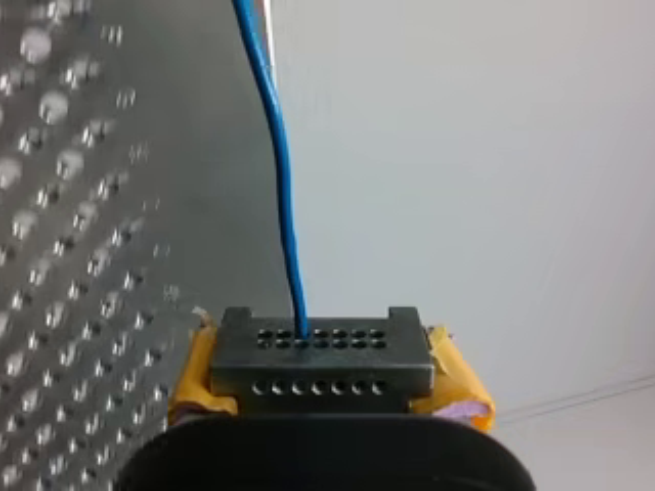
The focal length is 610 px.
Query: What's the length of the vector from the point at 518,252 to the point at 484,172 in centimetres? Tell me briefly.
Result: Close to 20.1 centimetres.
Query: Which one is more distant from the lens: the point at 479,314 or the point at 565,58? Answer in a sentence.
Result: The point at 479,314 is farther.
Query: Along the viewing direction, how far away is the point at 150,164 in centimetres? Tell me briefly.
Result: Approximately 21.5 centimetres.
